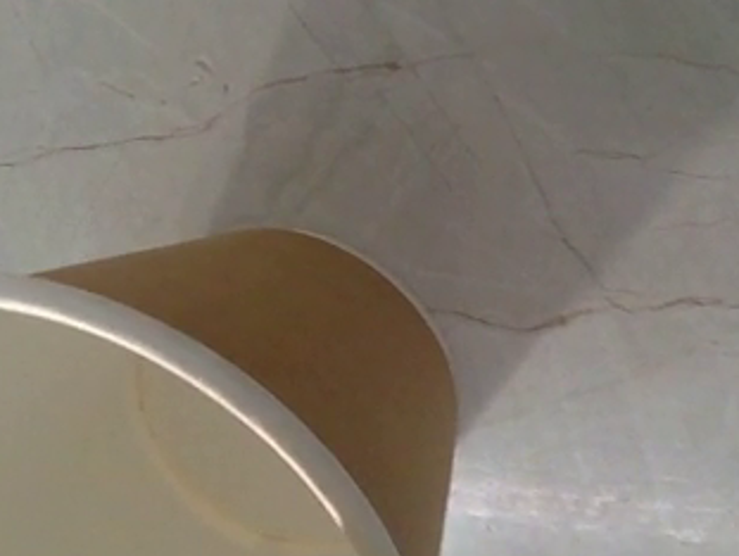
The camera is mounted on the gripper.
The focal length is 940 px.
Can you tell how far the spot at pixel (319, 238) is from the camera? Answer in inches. Approximately 7.0 in.
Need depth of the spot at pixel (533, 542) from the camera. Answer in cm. Approximately 18.1 cm.
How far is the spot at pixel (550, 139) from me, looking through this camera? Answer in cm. Approximately 16.1 cm.
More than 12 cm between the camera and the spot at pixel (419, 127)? Yes.
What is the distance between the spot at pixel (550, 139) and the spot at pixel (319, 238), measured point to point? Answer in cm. Approximately 4.6 cm.
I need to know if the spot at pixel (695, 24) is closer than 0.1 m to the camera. No.
